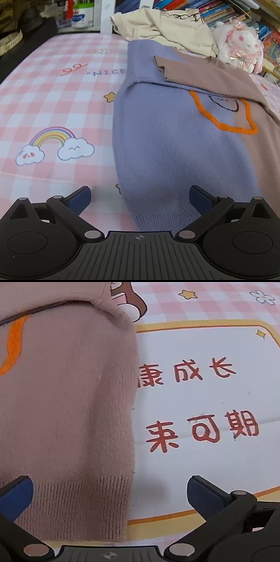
please estimate depth for the spot at (162,395)
(in inches) Answer in a sentence.
It's 8.4 inches away.
please estimate depth for the spot at (7,439)
(in inches) Answer in a sentence.
It's 7.2 inches away.
please estimate depth for the spot at (181,359)
(in inches) Answer in a sentence.
It's 9.3 inches away.
please estimate depth for the spot at (201,475)
(in inches) Answer in a sentence.
It's 7.0 inches away.
